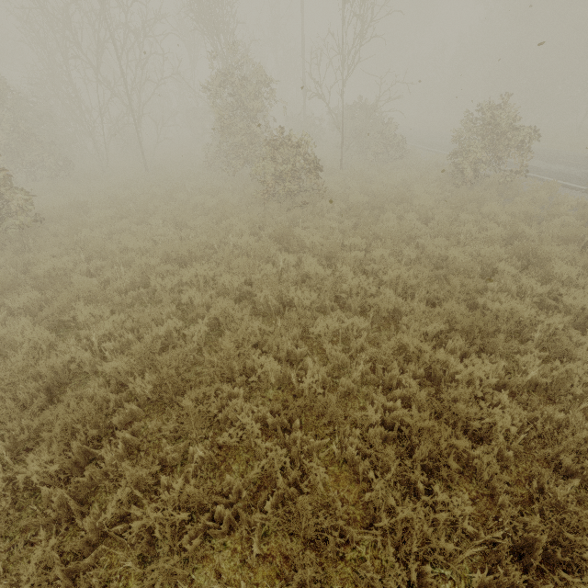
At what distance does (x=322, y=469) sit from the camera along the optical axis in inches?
125

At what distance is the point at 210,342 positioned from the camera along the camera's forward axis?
541 cm

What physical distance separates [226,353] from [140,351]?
54.6 inches

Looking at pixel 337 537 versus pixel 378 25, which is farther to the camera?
pixel 378 25

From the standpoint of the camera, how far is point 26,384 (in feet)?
13.5

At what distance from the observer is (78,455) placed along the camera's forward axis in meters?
3.48

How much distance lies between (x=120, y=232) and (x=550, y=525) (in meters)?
11.3

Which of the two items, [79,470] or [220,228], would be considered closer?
[79,470]

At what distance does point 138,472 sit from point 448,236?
8865 millimetres

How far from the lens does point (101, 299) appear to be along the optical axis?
619 cm

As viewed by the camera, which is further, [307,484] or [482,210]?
[482,210]

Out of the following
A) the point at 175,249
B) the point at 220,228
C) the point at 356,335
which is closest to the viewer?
the point at 356,335

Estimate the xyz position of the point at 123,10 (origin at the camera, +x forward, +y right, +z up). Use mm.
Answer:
(13328, -7726, 12849)

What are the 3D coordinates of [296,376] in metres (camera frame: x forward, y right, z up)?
(4.62, 0.04, -1.29)

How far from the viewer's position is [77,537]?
2758 millimetres

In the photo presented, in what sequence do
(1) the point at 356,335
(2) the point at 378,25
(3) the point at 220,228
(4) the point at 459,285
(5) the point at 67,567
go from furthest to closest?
(2) the point at 378,25 > (3) the point at 220,228 > (4) the point at 459,285 > (1) the point at 356,335 > (5) the point at 67,567

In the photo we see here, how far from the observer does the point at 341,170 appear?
14.5 meters

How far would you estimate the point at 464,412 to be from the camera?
3627 millimetres

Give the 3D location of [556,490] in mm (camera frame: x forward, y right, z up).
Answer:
(2975, 2654, -1985)

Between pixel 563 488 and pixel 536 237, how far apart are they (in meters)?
7.58

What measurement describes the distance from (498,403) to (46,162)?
19548mm

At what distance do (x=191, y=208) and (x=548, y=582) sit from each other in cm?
1180

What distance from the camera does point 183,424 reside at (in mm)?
3777
